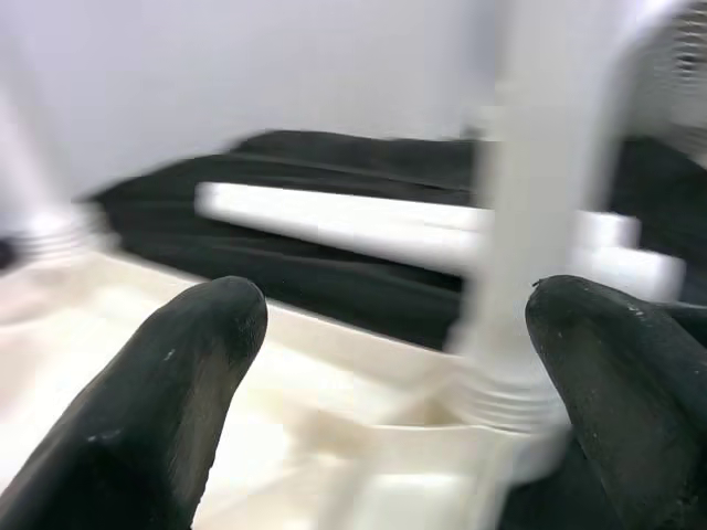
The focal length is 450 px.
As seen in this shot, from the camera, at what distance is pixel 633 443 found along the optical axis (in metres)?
0.069

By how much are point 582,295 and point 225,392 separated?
2.73 inches

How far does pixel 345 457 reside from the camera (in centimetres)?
19.5

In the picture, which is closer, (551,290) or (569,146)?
(551,290)

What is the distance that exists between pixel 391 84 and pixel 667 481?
35.48 inches

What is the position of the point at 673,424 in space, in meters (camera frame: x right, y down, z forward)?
(0.043, 0.022, 0.061)

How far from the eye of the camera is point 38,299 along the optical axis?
30.2 centimetres

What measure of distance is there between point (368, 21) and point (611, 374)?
0.873 m

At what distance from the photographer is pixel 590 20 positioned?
112mm

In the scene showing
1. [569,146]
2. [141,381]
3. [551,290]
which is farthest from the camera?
[569,146]

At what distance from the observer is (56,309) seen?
1.005 ft

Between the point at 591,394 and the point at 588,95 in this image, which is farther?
the point at 588,95

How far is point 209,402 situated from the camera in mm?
72

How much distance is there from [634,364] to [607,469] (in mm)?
22

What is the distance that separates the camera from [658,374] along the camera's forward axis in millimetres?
63

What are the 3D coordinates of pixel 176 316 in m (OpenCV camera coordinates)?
(-0.031, 0.009, 0.074)

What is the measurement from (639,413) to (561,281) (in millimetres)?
33

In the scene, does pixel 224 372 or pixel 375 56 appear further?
pixel 375 56

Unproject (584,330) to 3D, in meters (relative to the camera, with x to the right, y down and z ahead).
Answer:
(0.040, 0.012, 0.078)

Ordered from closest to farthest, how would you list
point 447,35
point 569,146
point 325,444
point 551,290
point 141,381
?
1. point 141,381
2. point 551,290
3. point 569,146
4. point 325,444
5. point 447,35

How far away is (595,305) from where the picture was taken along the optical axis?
79mm

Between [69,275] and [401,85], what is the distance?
728 millimetres

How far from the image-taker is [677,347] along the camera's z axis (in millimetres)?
65
